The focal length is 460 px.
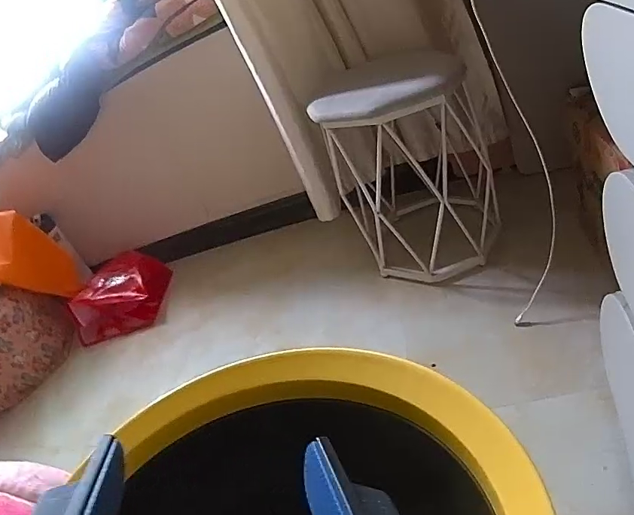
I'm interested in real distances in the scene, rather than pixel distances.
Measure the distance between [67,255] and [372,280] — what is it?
1.053 m

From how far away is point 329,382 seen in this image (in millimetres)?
233

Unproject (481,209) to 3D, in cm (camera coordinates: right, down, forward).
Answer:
(43.2, -13.4, 115.4)

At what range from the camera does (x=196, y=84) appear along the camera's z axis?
1241mm

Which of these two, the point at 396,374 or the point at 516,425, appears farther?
the point at 516,425

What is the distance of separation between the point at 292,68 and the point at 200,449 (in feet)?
3.101

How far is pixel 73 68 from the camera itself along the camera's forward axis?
45.37 inches

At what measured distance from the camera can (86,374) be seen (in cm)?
129.1

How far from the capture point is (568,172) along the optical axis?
1185 millimetres

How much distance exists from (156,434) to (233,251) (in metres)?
1.294

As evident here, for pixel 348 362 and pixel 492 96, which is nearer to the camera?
pixel 348 362

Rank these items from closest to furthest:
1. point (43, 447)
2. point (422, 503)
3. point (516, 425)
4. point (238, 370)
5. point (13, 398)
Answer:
point (422, 503), point (238, 370), point (516, 425), point (43, 447), point (13, 398)

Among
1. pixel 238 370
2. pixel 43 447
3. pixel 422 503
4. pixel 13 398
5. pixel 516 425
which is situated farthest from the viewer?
pixel 13 398

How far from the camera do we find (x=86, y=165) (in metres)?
1.411

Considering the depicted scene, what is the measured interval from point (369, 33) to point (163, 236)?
99.9cm

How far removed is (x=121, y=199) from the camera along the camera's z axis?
4.898 ft

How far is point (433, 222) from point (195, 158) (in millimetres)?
736

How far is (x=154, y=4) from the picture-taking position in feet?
3.616

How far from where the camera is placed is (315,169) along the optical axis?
1.096m

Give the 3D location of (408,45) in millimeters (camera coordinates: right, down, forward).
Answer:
(248, -529, 1057)

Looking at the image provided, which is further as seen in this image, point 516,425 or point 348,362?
point 516,425

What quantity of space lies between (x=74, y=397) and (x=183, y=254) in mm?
645

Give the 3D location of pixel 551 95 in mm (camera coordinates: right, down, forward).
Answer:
(638, -444, 1064)
